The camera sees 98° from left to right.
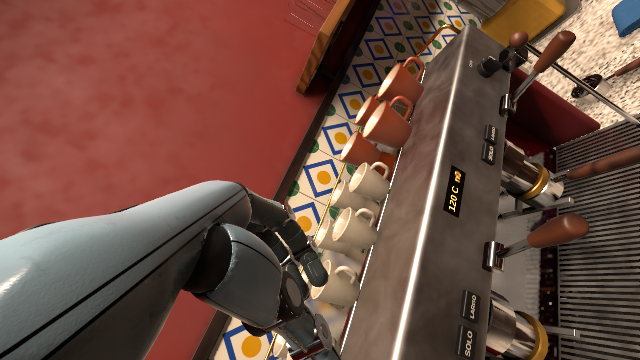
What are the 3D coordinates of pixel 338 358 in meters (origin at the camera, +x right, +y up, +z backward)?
(0.010, -0.095, -0.149)

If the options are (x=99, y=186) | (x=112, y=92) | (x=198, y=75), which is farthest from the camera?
(x=198, y=75)

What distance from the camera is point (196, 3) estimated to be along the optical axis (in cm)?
87.5

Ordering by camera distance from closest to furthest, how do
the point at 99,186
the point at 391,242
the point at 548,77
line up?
the point at 391,242 → the point at 99,186 → the point at 548,77

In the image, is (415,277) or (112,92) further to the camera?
(112,92)

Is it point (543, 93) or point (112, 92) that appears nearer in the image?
point (543, 93)

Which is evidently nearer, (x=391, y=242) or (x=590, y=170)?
(x=391, y=242)

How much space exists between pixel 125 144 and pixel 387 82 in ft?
2.089

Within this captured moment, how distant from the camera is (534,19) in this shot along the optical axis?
1.032 meters

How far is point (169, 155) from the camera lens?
0.697 metres

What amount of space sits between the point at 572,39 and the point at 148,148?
815mm

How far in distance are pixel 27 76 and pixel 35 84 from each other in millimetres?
26

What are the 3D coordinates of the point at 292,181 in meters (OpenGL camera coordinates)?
(-0.075, -0.004, -0.766)

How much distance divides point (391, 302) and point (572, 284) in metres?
0.459

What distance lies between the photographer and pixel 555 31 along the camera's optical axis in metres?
1.022

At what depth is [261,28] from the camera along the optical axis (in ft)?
3.044

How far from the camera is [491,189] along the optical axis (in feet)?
1.365

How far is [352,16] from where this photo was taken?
1098mm

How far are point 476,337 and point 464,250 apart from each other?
0.323ft

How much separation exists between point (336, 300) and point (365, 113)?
0.440 meters

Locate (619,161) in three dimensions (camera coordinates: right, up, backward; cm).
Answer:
(43.1, 2.7, -40.4)

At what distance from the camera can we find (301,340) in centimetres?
13.8

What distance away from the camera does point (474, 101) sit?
47.3 centimetres
